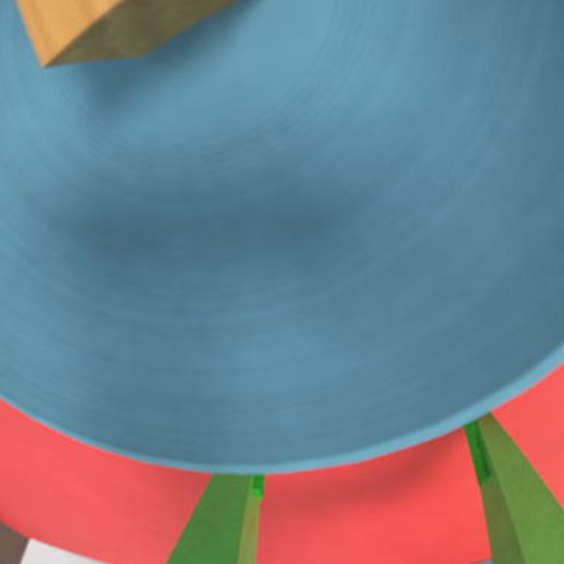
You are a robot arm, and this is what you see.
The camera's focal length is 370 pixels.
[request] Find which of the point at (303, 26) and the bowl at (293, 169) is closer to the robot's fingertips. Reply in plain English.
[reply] The bowl is nearer.
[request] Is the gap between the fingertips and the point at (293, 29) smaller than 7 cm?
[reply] No.
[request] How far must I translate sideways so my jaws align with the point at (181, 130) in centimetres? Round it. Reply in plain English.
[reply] 4 cm left, more or less.
